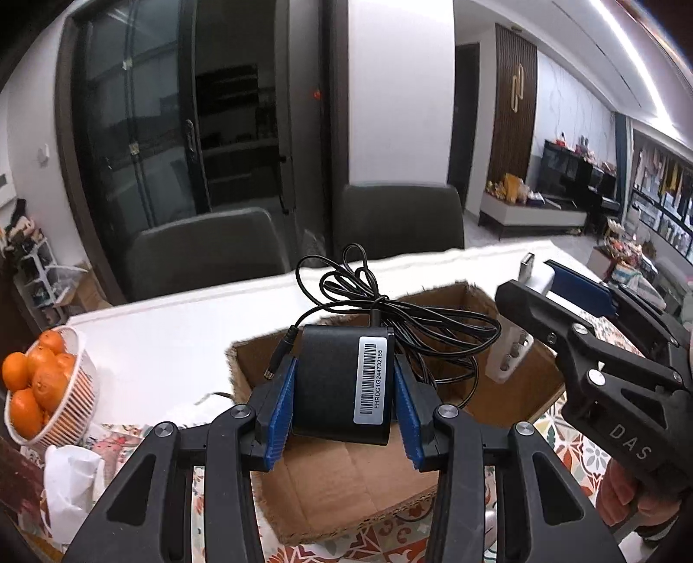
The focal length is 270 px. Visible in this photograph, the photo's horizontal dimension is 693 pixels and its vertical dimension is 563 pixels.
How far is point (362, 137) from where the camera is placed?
1.110 m

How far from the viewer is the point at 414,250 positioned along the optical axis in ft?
2.390

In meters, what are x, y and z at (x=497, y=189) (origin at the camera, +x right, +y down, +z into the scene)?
(1.503, -1.028, 2.147)

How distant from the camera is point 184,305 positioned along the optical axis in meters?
0.446

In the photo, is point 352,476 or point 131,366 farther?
point 131,366

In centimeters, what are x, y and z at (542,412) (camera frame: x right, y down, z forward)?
(13.4, 8.0, 12.9)

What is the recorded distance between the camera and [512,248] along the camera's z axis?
2.029 ft

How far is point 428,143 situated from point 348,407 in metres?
1.452

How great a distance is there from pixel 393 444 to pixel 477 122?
2.987 metres

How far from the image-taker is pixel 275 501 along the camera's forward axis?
0.118 m

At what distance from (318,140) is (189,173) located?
69.1 cm

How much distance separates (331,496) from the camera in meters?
0.206

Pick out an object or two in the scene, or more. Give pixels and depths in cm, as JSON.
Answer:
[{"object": "open cardboard box", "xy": [347, 490], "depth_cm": 21.1}, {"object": "black power adapter", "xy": [342, 386], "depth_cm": 10.3}]

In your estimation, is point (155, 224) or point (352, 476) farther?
point (155, 224)

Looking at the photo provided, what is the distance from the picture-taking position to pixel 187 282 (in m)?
0.516

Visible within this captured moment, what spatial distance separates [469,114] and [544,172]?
1.105m

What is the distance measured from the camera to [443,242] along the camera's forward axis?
2.412 feet

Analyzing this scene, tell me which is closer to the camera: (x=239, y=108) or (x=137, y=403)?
(x=137, y=403)
